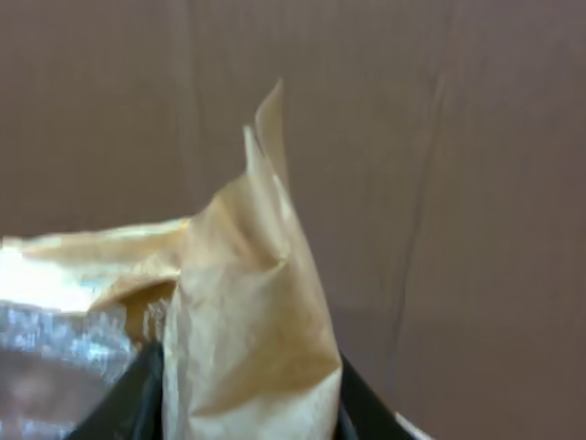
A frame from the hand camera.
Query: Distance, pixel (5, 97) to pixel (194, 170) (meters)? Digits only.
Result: 0.139
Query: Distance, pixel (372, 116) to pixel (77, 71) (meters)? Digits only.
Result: 0.182
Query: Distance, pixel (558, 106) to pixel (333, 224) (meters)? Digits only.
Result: 0.132
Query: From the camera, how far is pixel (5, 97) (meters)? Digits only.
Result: 0.245
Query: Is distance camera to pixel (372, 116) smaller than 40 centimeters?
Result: Yes.
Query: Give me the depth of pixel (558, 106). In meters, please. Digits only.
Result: 0.214
